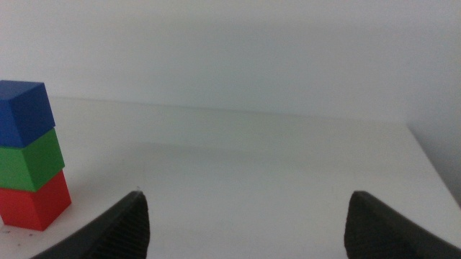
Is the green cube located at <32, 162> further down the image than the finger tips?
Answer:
No.
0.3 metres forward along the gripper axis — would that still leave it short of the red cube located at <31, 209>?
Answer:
no
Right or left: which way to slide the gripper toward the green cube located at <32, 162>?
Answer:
The green cube located at <32, 162>? left.
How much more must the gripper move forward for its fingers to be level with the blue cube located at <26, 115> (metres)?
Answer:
About 0.204 metres.
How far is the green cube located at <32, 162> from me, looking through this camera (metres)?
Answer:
Roughly 0.336 metres.
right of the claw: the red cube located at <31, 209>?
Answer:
no
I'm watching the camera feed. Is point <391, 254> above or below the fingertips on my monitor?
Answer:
In the shot, point <391, 254> is below the fingertips.
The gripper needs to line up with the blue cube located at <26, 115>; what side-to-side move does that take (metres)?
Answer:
Around 0.207 metres left.
